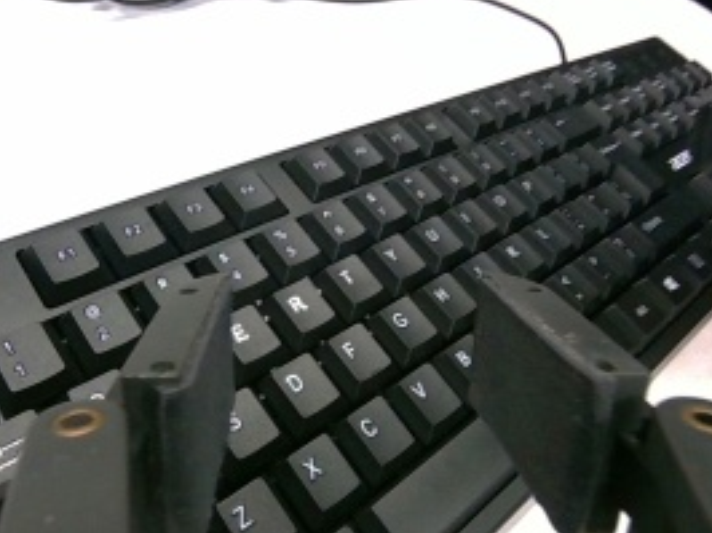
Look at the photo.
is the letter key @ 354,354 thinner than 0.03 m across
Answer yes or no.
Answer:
Yes.
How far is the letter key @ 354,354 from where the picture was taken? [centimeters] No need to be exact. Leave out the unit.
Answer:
15
